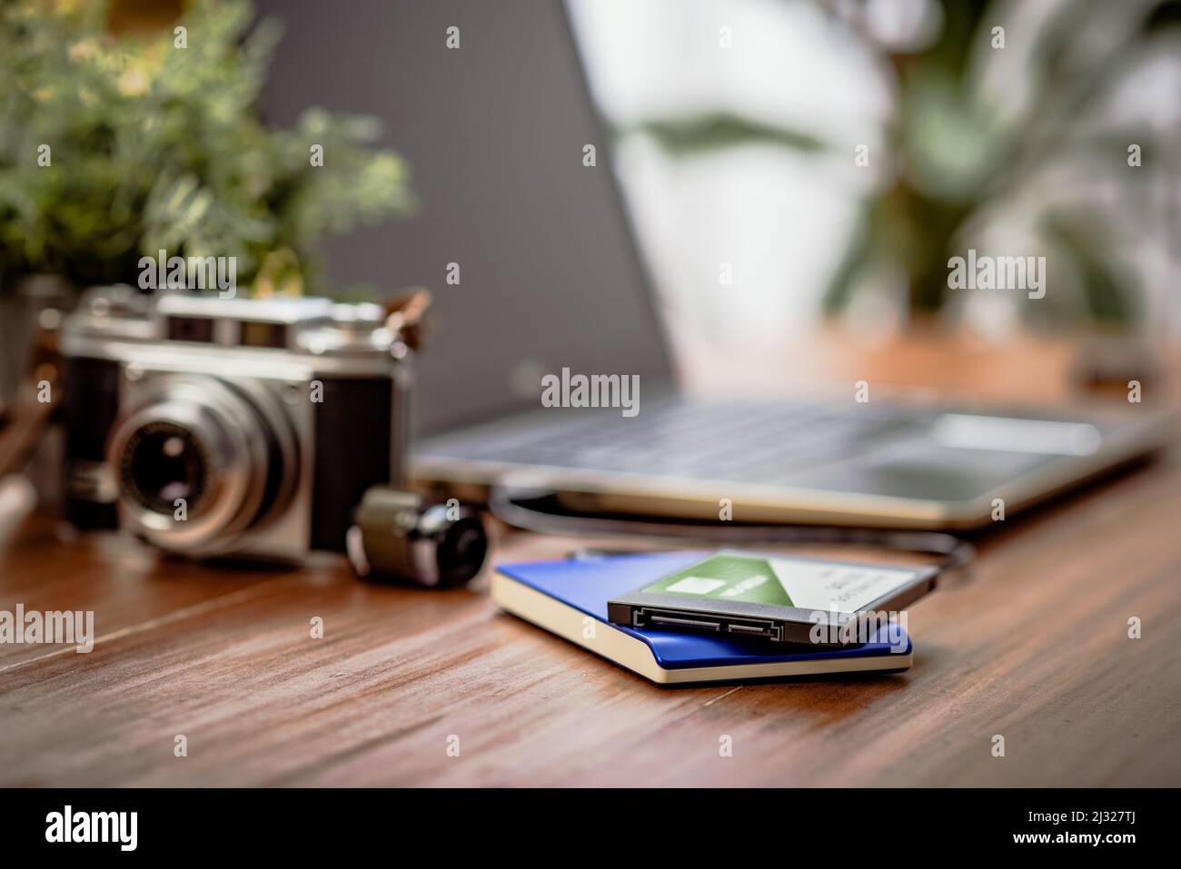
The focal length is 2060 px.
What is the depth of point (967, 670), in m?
0.608
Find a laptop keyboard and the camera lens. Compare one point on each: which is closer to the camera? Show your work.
Laptop keyboard: at (696, 439), depth ~ 85.4 cm
Camera lens: at (200, 463), depth ~ 69.2 cm
Comparison: 69.2 < 85.4
Closer: camera lens
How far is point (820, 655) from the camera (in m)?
0.593
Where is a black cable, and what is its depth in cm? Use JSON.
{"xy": [715, 533], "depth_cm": 75.5}
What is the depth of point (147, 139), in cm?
76.0
